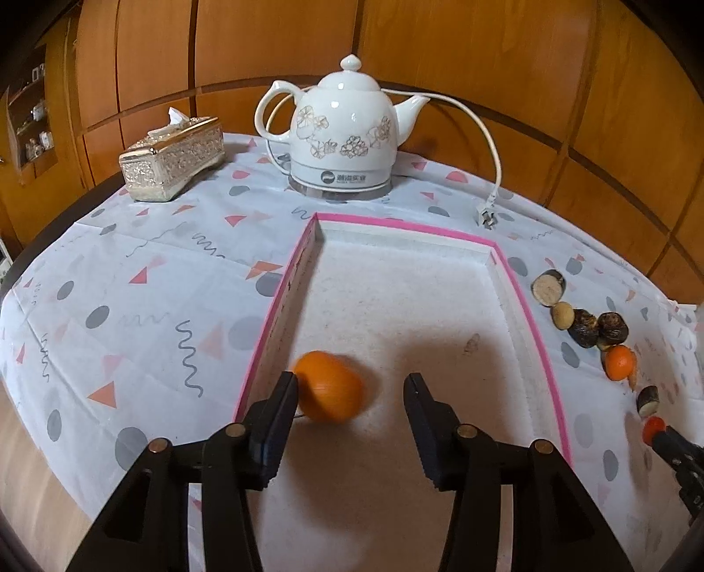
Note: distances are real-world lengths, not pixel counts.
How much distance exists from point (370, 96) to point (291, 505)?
1.287ft

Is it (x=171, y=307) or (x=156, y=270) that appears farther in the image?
(x=156, y=270)

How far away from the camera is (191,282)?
0.214 m

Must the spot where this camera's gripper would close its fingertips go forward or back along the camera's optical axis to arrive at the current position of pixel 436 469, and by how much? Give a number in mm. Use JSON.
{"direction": "back", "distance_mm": 64}

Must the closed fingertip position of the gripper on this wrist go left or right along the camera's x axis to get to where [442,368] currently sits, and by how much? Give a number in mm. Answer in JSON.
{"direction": "right", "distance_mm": 65}

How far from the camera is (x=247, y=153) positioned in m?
0.438

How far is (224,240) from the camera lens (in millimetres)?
257

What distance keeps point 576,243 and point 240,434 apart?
561 mm

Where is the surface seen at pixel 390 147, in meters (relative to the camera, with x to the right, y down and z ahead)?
(0.052, -0.206, 0.304)

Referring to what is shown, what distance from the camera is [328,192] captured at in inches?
12.96

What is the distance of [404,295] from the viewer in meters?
0.221

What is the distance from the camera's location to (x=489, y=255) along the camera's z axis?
24.9 cm

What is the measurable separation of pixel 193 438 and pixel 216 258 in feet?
0.559

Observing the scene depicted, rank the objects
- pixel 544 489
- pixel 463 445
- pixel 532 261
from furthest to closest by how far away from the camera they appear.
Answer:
pixel 532 261
pixel 463 445
pixel 544 489

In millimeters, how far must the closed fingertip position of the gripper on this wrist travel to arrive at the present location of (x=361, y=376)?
40

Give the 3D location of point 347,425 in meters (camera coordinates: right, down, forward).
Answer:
(-0.001, 0.069, 0.145)

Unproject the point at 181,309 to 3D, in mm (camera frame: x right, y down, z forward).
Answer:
(-140, 3, 193)

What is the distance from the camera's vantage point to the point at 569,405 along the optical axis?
0.159 m

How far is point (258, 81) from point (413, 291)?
50.7cm

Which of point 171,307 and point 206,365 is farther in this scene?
point 171,307

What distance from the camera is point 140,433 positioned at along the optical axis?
11.9 centimetres

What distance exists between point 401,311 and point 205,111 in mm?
623

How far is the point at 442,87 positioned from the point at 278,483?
0.519 m

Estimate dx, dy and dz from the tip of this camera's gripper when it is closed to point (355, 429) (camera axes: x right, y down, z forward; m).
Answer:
(0.003, 0.036, 0.013)

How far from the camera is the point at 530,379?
0.162 m

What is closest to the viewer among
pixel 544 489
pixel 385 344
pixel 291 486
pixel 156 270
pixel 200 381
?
pixel 544 489

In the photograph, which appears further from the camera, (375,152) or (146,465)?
(375,152)
